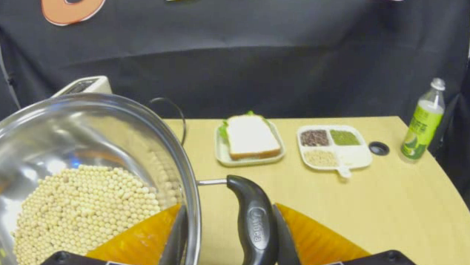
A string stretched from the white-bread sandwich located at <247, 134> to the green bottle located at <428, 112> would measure 0.40 m.
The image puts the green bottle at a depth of 0.35 m.
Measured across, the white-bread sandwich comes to 0.11 m.
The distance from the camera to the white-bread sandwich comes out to 0.52 m.
